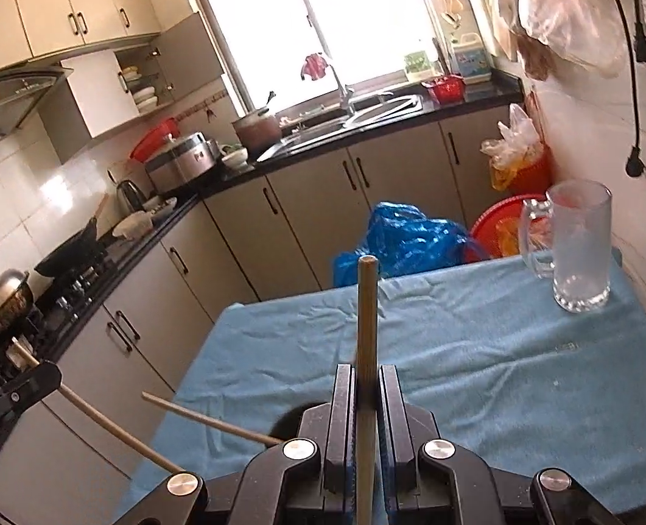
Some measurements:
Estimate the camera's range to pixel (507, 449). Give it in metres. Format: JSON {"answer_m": 0.298}
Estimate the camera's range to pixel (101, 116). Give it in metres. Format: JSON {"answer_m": 1.410}
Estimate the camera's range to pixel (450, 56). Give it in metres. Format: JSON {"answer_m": 1.471}
